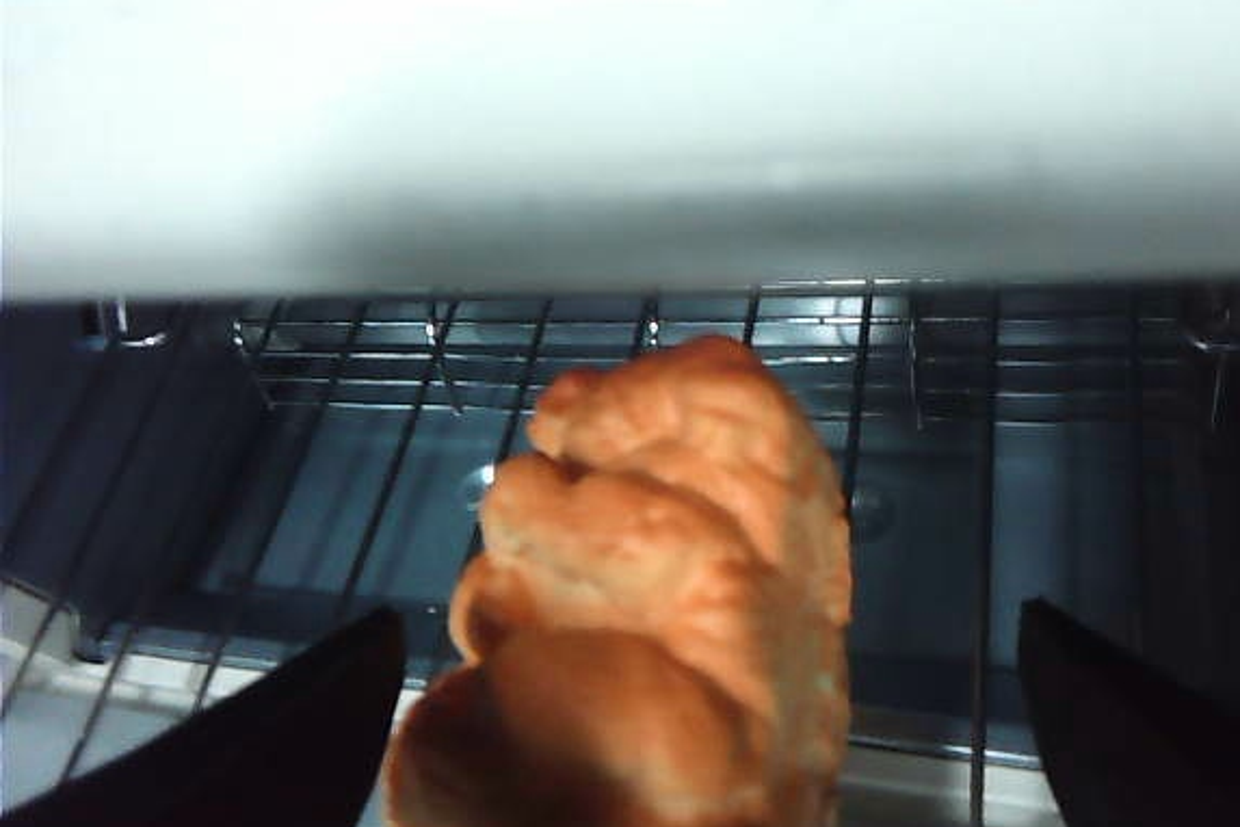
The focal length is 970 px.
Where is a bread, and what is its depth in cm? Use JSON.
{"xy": [628, 752], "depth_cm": 9.3}
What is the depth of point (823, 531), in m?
0.116
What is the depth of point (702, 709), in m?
0.096
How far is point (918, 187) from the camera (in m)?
0.077
